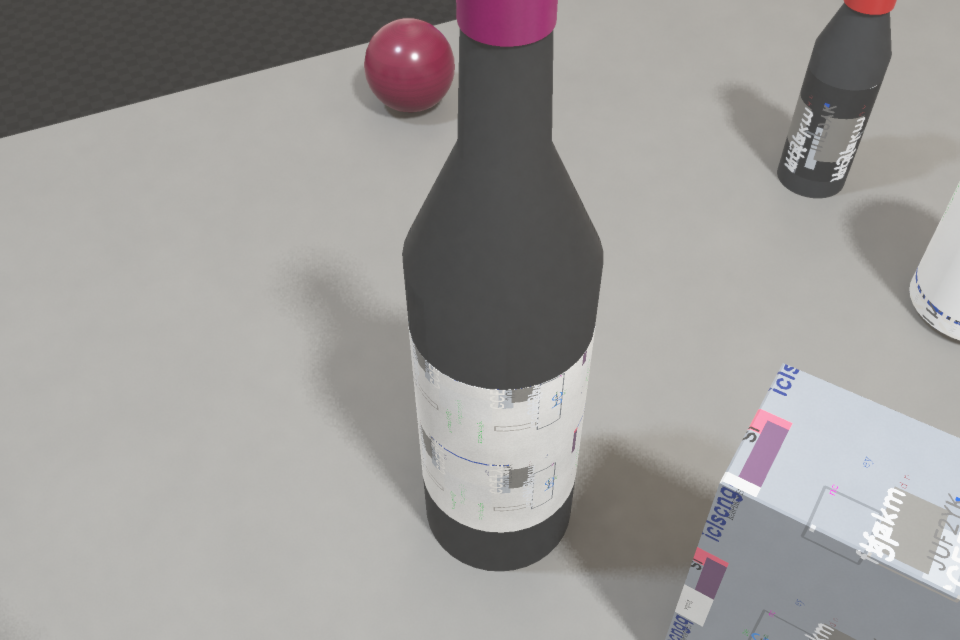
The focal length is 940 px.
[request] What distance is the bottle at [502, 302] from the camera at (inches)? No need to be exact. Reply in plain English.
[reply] The estimated depth of the bottle at [502, 302] from the camera is 13 inches.
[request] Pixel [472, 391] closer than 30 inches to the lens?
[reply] yep
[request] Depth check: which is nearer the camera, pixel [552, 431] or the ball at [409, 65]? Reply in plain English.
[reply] Comparing pixel [552, 431] with the ball at [409, 65], the nearer to the camera is pixel [552, 431].
